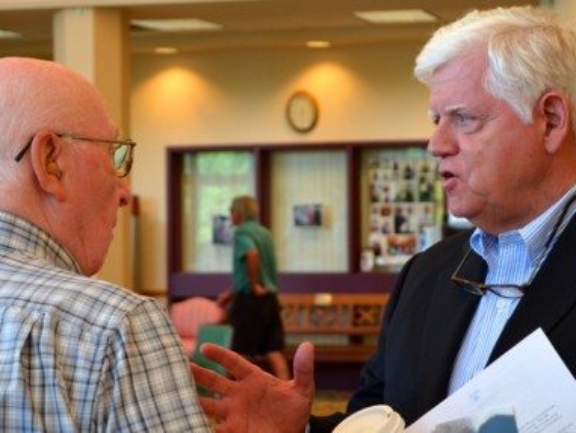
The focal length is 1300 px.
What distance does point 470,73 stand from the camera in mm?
2279

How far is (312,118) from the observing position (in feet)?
43.0

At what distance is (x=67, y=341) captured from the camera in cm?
163

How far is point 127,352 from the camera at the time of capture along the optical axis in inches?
63.8

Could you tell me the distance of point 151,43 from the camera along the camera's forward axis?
12.5 meters

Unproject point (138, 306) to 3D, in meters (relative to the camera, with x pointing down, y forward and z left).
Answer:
(0.11, 1.66, 0.19)

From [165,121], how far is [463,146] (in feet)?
37.9

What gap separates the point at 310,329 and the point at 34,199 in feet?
36.3

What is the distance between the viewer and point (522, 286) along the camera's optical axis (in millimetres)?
2255

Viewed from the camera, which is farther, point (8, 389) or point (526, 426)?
point (526, 426)

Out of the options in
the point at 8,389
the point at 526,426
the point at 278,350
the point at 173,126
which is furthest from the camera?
the point at 173,126

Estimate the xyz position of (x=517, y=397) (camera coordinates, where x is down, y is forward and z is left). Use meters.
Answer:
(0.28, 2.03, -0.36)

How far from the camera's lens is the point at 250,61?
43.9ft

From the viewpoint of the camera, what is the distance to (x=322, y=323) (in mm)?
12911

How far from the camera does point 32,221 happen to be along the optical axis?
69.2 inches

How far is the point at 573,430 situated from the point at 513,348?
6.2 inches

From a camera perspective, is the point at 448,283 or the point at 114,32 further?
the point at 114,32

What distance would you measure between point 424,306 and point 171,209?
11.4 meters

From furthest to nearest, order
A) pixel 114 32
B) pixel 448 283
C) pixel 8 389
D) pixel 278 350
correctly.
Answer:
pixel 278 350 → pixel 114 32 → pixel 448 283 → pixel 8 389

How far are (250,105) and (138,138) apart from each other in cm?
130

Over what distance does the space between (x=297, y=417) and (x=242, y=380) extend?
12 cm

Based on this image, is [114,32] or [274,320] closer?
[114,32]

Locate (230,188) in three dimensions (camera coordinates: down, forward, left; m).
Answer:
(-0.30, 13.77, 0.61)
